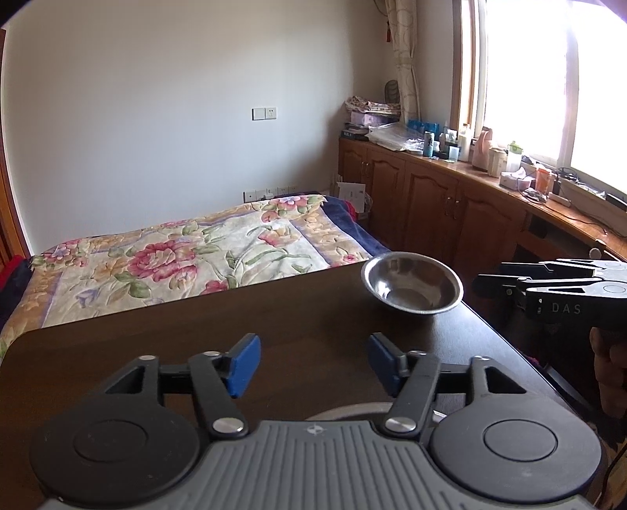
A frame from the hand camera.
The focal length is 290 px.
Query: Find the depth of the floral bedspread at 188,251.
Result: about 0.973 m
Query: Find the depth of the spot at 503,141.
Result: about 1.171 m
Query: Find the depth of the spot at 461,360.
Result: about 0.281 m
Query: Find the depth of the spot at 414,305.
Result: about 0.363 m
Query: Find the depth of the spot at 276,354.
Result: about 0.290 m
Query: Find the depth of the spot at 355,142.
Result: about 1.846 m
